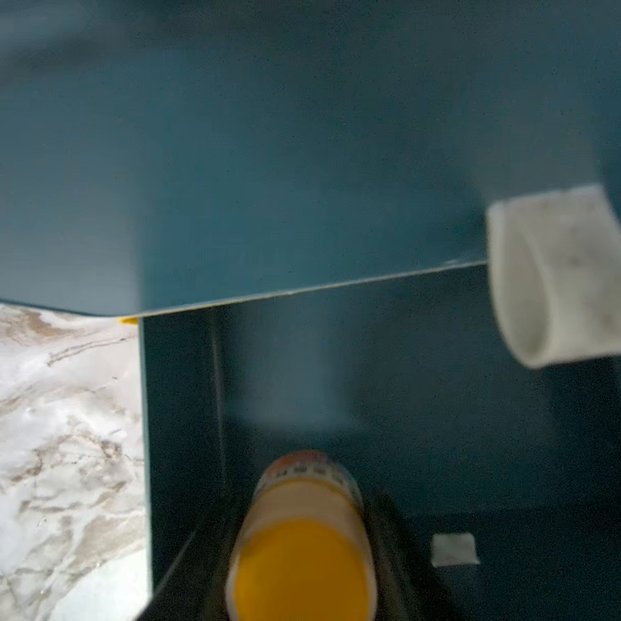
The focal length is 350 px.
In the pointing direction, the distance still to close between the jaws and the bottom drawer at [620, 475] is 0.041 meters.
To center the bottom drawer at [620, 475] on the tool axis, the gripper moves 0.133 meters right and 0.037 meters down.
